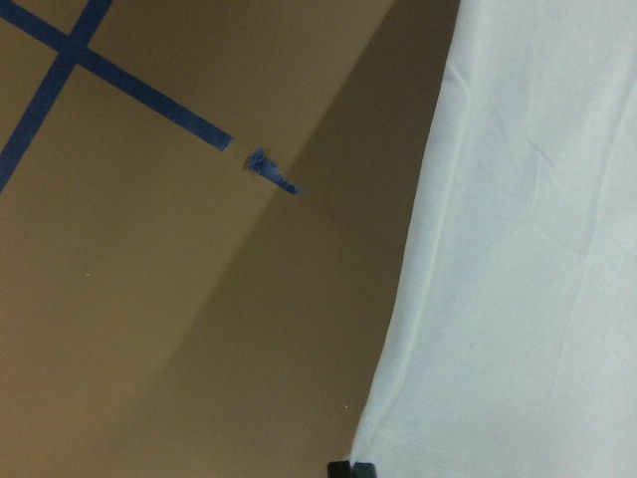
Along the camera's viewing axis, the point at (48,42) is 24.1 cm out.
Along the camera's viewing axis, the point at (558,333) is 28.8 cm out.
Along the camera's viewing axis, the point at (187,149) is 25.9 cm out.
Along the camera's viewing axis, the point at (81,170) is 25.2 cm out.
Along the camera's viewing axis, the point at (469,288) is 26.1 cm out.
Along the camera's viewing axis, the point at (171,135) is 25.6 cm out.
